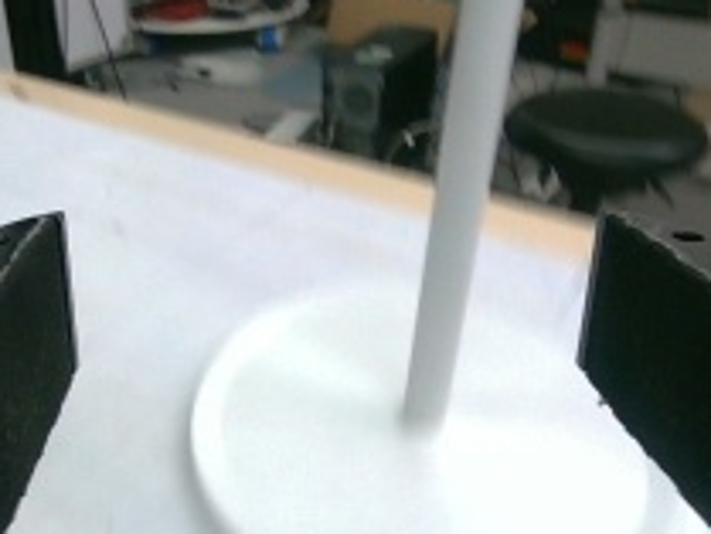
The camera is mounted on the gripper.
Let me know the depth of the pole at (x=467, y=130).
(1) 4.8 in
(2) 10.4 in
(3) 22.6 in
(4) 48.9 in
2
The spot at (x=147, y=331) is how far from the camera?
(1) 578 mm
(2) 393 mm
2
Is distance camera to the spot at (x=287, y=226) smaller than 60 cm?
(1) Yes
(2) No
1
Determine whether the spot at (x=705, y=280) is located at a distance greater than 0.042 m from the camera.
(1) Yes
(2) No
1
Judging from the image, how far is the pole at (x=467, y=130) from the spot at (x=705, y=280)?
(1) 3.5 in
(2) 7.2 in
2
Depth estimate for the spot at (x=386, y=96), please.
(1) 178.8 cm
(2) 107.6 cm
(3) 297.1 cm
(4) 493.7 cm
1
